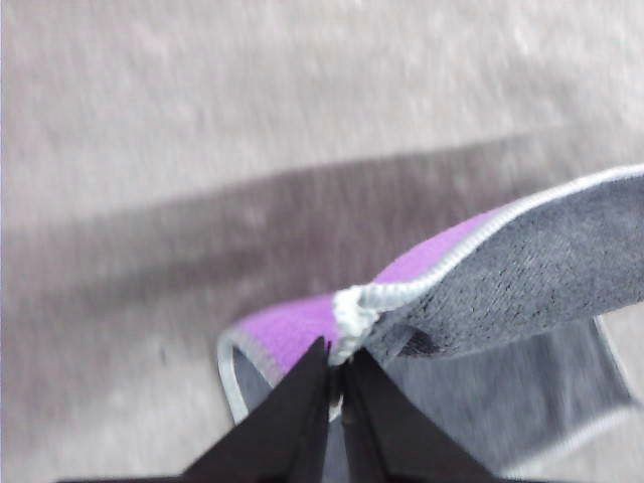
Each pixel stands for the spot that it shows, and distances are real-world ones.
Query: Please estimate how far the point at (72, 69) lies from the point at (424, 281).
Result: about 17.2 cm
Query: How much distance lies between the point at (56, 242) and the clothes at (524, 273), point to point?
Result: about 18.2 cm
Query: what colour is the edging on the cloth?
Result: The edging is white.
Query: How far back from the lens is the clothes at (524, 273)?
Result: about 18.5 cm
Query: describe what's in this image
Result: A dark gripper at the bottom edge is at a folded grey and purple cloth with white edging, lying on a blurry grey-beige surface.
